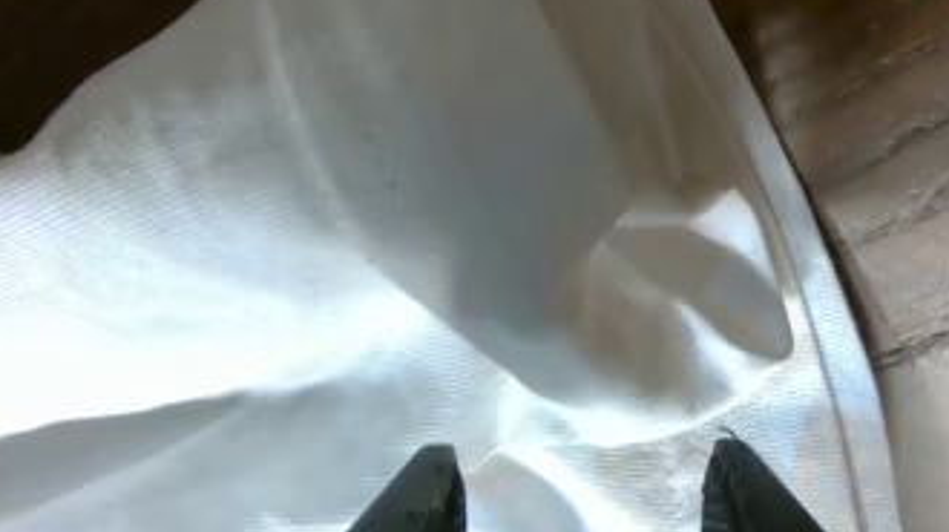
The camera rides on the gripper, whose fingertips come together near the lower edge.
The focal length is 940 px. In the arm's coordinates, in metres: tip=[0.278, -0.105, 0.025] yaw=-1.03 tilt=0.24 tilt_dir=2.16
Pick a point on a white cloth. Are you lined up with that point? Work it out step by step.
White cloth: at (182, 412)
Going straight down, the gripper lands at: (627, 375)
Gap right in the image ≈ -0.072 m
Gap up in the image ≈ -0.025 m
Image right, in the arm's axes = (cos(yaw), sin(yaw)) = (cos(-1.03), sin(-1.03)) = (0.515, -0.857)
Image up, in the arm's axes = (-sin(yaw), cos(yaw)) = (0.857, 0.515)
Move = gap right · image right + gap up · image up = -0.072 · (0.515, -0.857) + (-0.025) · (0.857, 0.515) = (-0.059, 0.049) m
Goal = tip + move = (0.278, -0.105) + (-0.059, 0.049) = (0.219, -0.056) m
Length of the move = √((-0.059)² + 0.049²) = 0.077 m
Lined up (within 0.02 m)? 0.077 ≥ 0.02, so no
